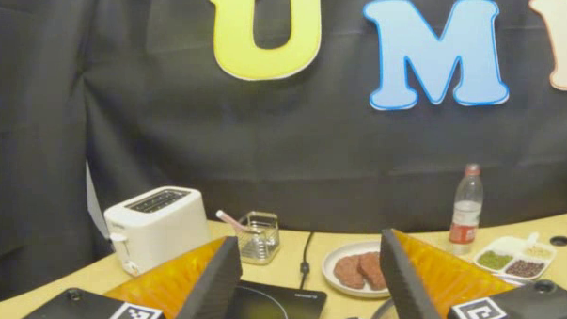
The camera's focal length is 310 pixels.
Am I right that the spot at (140, 298) is closer to the camera than the spot at (492, 116), or not? Reply YES or NO.
YES

what's the real distance the spot at (465, 17) to the spot at (140, 298)
(in cm)
~83.0 cm

Using depth, how far is the spot at (391, 264) from the spot at (226, 33) in cm?
~78.7 cm

